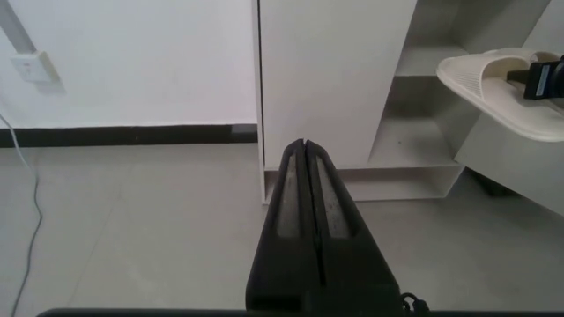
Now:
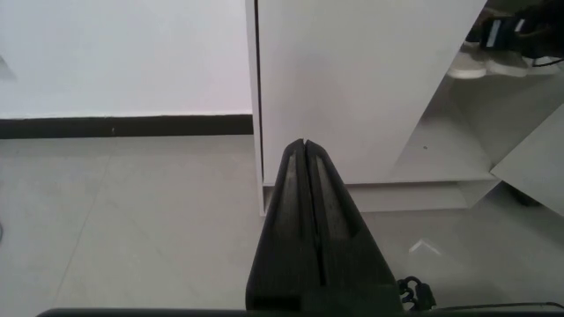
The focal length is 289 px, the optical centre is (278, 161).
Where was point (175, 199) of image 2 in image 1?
[189, 192]
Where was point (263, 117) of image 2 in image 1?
[265, 105]
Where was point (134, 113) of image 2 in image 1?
[156, 123]
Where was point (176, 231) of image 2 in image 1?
[190, 217]
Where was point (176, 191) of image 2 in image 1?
[190, 186]
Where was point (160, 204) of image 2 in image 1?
[176, 197]
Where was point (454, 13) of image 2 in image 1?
[393, 24]
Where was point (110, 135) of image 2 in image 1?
[134, 142]
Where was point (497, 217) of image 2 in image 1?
[469, 205]
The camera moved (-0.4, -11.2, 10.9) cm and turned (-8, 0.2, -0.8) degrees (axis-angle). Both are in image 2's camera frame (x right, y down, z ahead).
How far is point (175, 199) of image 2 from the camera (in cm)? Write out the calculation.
Match in image 1: (189, 192)
Lens distortion: small
Corrected for the turn = (189, 192) rotated by (8, -0.2, 0.8) degrees = (188, 150)
Shift in y = 150 - 199 = -49 px
Pixels from centre = 150 - 161 = -11 px
Depth = (focal length · move down - pixels from centre · move ahead) / shift = (289 · (-11.2) - (-11) · 10.9) / (-49) = (-3236.8 - (-119.9)) / (-49) = -3116.9 / (-49) = 63.6 cm
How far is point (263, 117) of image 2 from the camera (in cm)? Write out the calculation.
Match in image 1: (265, 105)
Lens distortion: small
Corrected for the turn = (265, 105) rotated by (8, -0.2, 0.8) degrees = (265, 61)
Shift in y = 61 - 117 = -56 px
Pixels from centre = 61 - 161 = -100 px
Depth = (focal length · move down - pixels from centre · move ahead) / shift = (289 · (-11.2) - (-100) · 10.9) / (-56) = (-3236.8 - (-1090)) / (-56) = -2146.8 / (-56) = 38.3 cm
